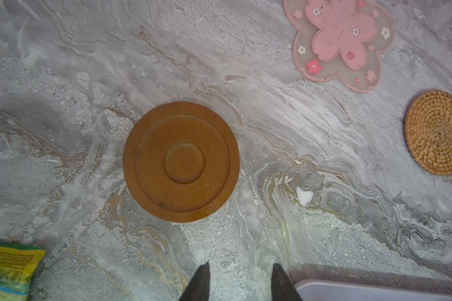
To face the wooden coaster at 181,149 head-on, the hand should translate 2.3 inches to the left and 0.6 inches up.
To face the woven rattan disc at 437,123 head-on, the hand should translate 10.3 inches to the right and 0.8 inches up.
